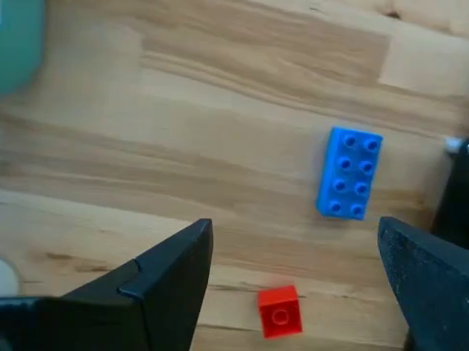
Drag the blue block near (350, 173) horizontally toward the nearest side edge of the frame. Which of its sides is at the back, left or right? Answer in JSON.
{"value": "left"}

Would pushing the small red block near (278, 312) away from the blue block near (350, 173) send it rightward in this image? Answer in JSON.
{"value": "no"}

